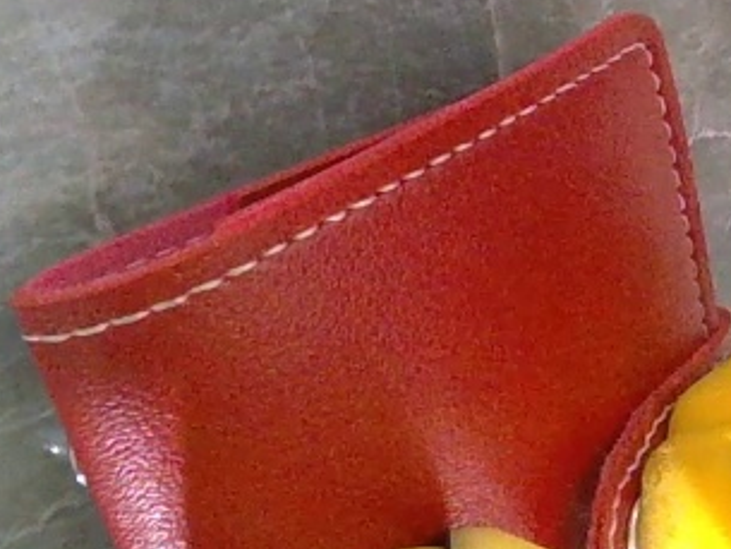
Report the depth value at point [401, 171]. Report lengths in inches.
about 3.4 in
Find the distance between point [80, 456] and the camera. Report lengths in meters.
about 0.080 m
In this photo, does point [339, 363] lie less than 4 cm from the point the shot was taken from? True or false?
false
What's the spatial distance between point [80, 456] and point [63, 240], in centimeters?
about 1.8 cm
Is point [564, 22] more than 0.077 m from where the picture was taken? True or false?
true
